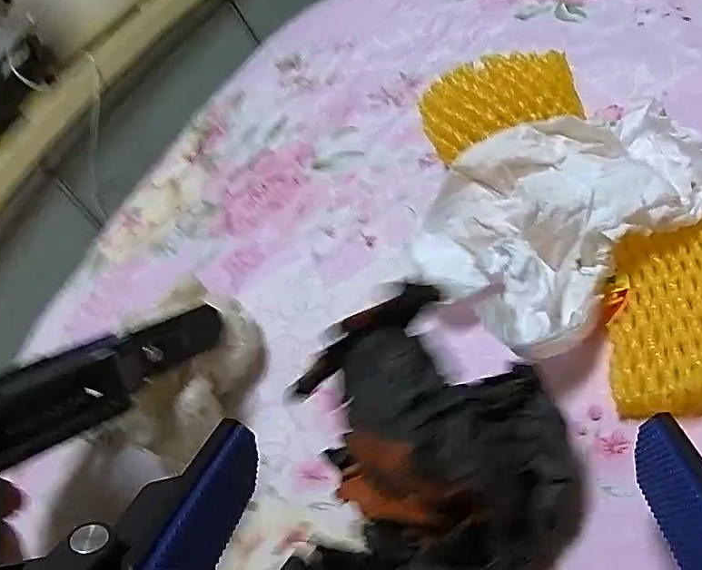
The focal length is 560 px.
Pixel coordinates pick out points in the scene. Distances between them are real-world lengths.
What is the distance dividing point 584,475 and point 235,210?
26.4 centimetres

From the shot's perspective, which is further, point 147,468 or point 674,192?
point 147,468

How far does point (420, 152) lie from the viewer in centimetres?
28.5

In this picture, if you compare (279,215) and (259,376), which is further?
(279,215)

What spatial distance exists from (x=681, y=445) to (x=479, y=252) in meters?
0.109

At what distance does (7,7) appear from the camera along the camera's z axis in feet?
3.297

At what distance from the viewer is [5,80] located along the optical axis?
80.8 centimetres

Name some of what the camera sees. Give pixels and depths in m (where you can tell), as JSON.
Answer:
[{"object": "yellow foam net", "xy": [688, 320]}, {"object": "crumpled black-and-orange wrapper", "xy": [452, 502], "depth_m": 0.121}, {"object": "crumpled white paper", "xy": [561, 221], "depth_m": 0.161}]

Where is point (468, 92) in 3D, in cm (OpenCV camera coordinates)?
(4.3, -7.4, 20.0)

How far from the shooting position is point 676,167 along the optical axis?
0.528ft

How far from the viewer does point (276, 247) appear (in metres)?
0.292

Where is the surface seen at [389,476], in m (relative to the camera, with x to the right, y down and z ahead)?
(0.008, 0.046, 0.128)

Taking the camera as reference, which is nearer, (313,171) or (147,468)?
(147,468)

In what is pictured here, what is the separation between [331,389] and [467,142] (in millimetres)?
106

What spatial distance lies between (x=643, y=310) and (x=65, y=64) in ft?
3.868

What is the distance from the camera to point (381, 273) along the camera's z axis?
0.237 meters

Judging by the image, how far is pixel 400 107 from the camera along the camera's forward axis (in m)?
0.326

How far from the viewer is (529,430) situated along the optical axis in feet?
0.431
